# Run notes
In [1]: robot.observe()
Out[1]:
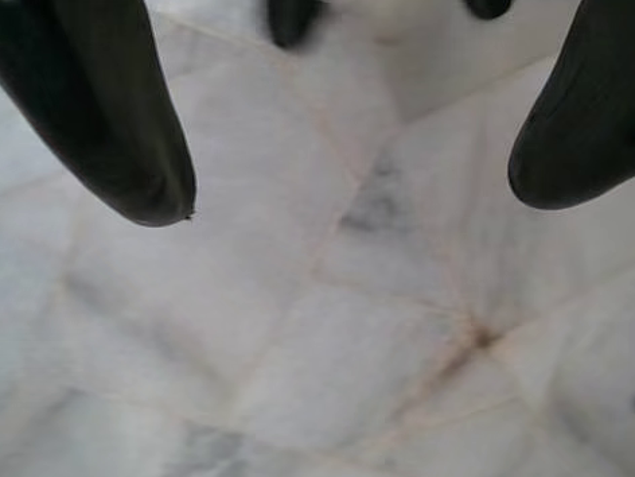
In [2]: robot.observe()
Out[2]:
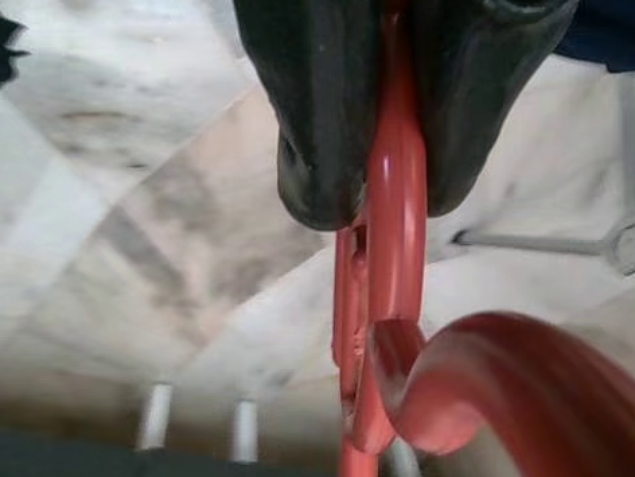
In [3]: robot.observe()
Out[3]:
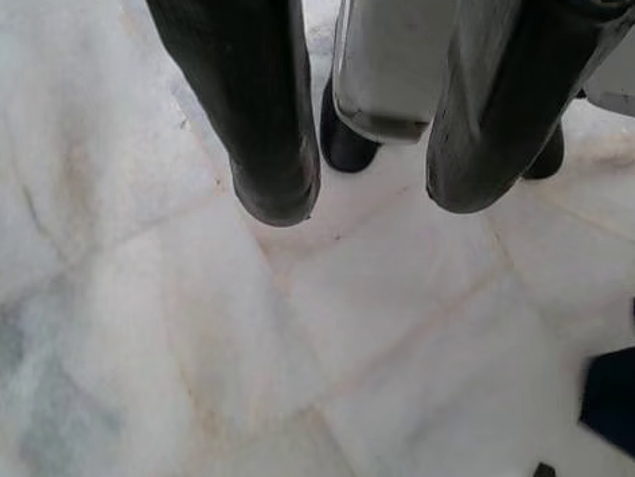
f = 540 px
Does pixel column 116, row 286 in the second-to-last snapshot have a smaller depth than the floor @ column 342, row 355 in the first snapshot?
no
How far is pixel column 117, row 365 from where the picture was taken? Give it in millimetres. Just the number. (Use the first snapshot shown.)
657
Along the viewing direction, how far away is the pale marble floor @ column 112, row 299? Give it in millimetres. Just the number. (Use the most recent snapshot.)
626
